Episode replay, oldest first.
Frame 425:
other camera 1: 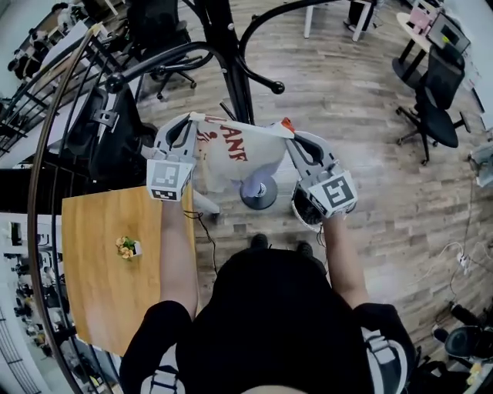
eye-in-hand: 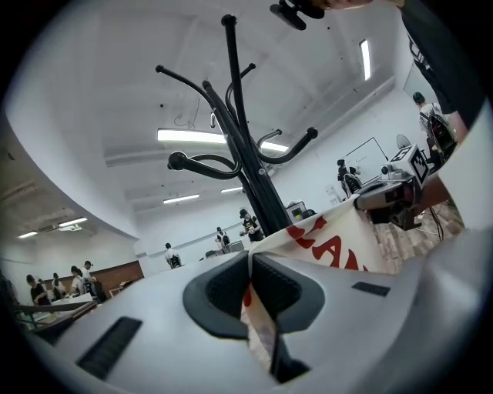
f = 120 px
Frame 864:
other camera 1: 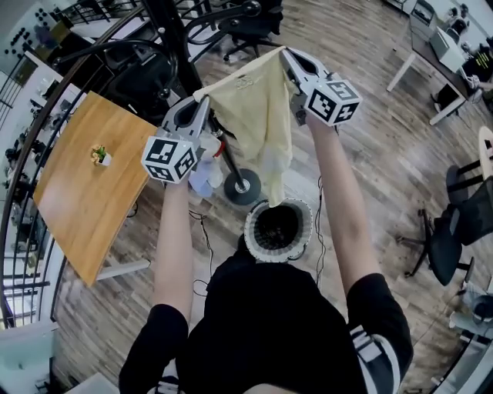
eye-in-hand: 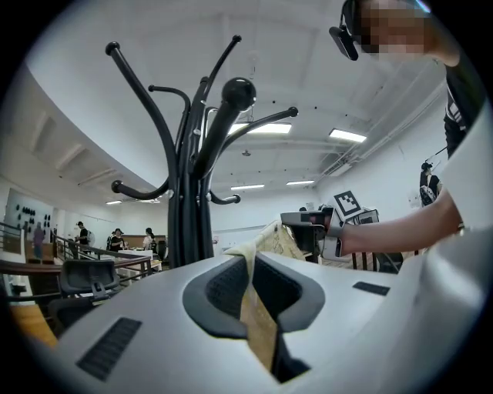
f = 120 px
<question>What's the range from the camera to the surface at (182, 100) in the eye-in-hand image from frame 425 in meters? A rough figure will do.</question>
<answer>1.6 meters.</answer>
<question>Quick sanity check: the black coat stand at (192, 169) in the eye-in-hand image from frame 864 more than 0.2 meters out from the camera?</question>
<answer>No.</answer>
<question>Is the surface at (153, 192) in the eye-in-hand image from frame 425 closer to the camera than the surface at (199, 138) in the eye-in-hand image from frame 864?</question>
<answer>No.</answer>
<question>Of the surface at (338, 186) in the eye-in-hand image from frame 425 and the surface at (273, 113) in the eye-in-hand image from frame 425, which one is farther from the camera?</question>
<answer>The surface at (338, 186) in the eye-in-hand image from frame 425.</answer>
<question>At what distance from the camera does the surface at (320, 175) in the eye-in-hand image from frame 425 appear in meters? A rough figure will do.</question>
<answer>3.7 meters.</answer>
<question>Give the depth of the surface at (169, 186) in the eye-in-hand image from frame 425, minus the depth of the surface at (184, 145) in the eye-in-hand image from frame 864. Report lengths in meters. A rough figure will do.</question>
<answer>3.4 meters.</answer>
